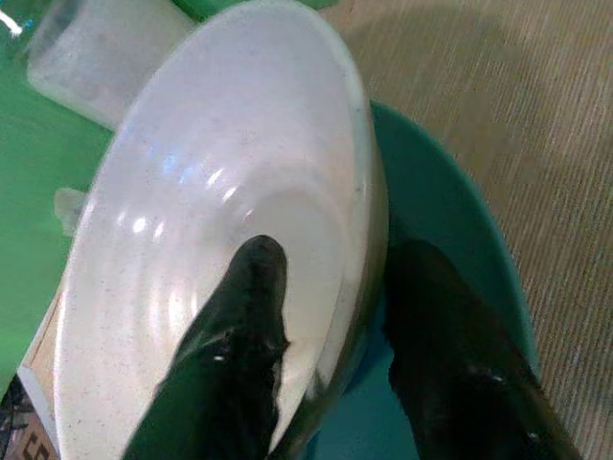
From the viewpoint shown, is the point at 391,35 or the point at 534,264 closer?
the point at 534,264

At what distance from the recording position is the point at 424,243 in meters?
0.10

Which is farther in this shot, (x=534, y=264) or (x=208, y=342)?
(x=534, y=264)

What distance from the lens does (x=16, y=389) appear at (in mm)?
326

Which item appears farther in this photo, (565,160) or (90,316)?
(90,316)

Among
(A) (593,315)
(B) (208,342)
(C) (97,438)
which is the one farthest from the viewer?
(C) (97,438)

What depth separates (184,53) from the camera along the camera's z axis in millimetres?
157

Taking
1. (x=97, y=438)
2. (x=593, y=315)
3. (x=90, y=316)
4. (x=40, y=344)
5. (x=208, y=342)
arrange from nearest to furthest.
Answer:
(x=208, y=342) < (x=593, y=315) < (x=97, y=438) < (x=90, y=316) < (x=40, y=344)

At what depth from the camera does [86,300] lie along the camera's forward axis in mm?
180

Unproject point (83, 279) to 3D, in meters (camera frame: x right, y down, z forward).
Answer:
(-0.104, 0.025, 0.181)

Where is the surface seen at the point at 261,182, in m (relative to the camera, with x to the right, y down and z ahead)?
(-0.020, -0.019, 0.171)

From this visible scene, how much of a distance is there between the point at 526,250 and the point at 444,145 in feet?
0.15

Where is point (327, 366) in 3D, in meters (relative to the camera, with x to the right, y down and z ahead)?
(0.004, 0.024, 0.066)

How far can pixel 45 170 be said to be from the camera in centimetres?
30.4

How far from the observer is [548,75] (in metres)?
0.12

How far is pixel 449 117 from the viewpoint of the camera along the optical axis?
13.9cm

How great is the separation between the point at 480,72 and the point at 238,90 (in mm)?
91

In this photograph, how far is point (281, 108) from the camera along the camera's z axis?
146 mm

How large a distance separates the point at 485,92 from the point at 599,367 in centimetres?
9.1

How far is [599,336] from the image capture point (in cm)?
9.4

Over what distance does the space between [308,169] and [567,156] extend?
3.29 inches

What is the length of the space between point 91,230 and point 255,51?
0.381 feet

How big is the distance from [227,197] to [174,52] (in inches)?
2.56
